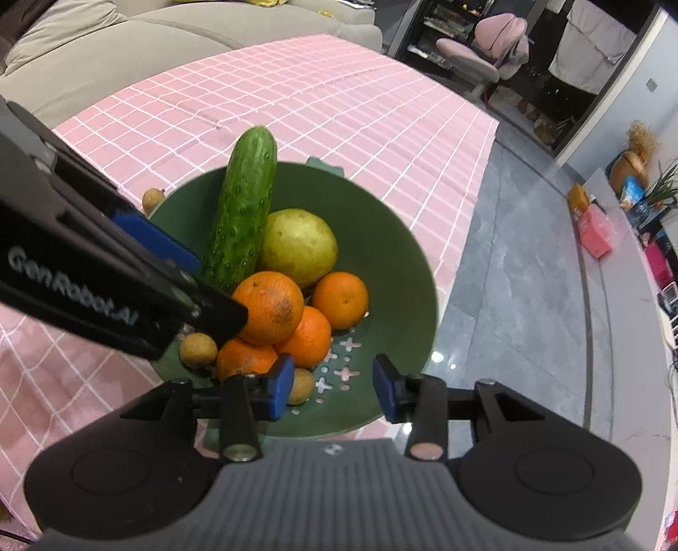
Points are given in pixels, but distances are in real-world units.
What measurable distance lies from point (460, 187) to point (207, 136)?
1.204 feet

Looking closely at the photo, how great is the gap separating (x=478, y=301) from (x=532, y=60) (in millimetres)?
2981

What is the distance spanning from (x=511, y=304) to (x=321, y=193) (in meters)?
0.950

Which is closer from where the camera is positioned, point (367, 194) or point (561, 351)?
point (367, 194)

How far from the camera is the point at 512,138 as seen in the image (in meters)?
1.992

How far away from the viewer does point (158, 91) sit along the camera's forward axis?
0.377 meters

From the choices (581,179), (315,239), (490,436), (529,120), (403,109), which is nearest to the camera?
(490,436)

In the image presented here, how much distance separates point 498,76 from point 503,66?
0.098 metres

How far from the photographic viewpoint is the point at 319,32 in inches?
32.15

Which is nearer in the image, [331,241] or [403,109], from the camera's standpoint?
[331,241]

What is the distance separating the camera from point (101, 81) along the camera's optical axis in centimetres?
37.5

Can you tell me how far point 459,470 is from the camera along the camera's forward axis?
0.156ft

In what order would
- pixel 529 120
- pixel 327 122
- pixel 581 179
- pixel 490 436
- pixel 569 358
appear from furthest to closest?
pixel 529 120
pixel 581 179
pixel 569 358
pixel 327 122
pixel 490 436

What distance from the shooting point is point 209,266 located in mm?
194

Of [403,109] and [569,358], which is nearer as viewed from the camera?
[403,109]

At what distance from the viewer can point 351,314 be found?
0.773ft

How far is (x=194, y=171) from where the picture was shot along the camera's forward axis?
12.05 inches

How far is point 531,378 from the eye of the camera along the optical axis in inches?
32.12

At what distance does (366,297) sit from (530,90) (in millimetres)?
3685

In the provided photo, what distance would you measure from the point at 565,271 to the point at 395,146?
125.0cm

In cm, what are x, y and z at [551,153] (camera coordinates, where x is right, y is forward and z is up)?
(196.3, 219.9, 120.0)

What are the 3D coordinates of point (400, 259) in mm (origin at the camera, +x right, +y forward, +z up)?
(49, 233, 20)

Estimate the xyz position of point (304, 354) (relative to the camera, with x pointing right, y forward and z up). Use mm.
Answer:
(-19, 202, -44)
